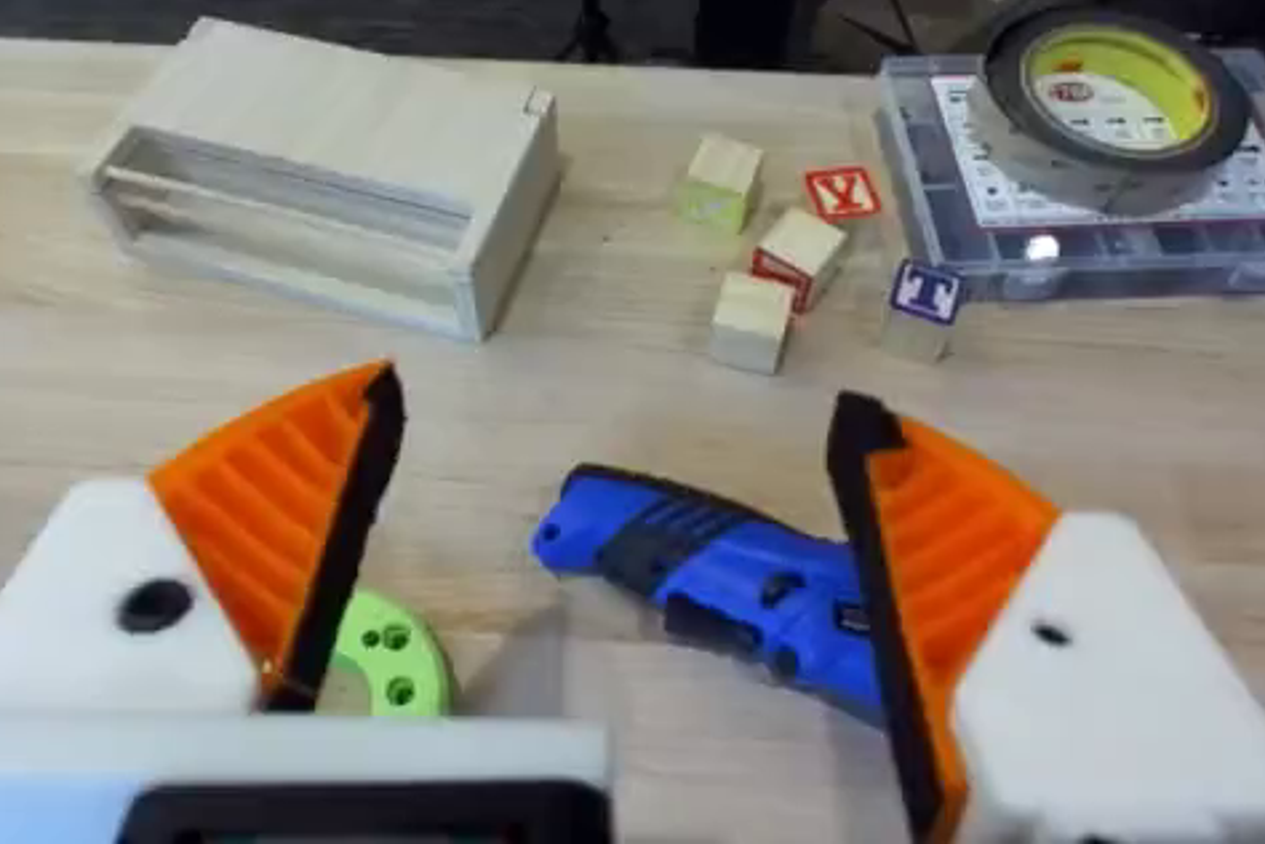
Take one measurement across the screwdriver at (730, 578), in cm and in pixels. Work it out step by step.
Actual size ≈ 5.1 cm
Opposite edges: (700, 645), (759, 514)
Size in the image = √((759 − 700)² + (645 − 514)²) = 144 px
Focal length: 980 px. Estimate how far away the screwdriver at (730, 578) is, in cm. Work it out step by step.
Distance from the camera = focal length × actual size / size in the image = 980 × 5.1 / 144 = 34.7 cm
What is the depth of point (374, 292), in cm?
44.3
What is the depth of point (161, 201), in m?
0.454
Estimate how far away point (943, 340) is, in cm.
41.4
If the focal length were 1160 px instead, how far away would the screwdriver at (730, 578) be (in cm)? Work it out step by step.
Distance from the camera = focal length × actual size / size in the image = 1160 × 5.1 / 144 = 41.1 cm
